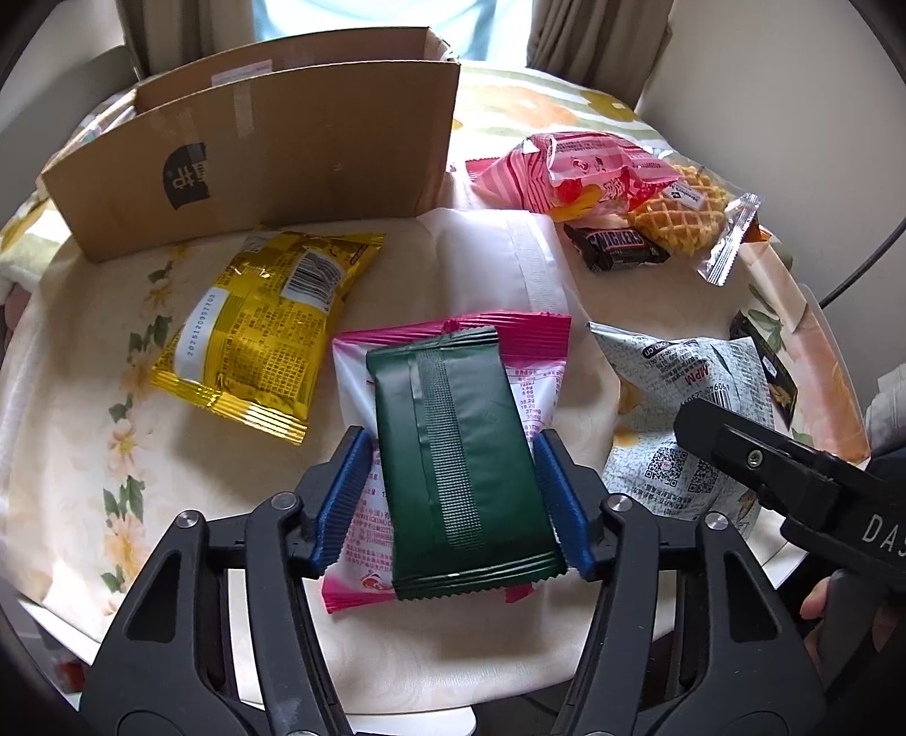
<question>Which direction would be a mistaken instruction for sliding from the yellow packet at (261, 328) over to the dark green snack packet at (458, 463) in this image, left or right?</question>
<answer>Left</answer>
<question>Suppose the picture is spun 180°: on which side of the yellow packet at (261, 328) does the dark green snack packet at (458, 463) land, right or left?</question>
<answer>Left</answer>
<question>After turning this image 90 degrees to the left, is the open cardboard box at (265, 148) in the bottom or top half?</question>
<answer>Bottom</answer>
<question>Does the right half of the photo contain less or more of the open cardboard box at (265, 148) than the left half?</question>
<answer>Less</answer>
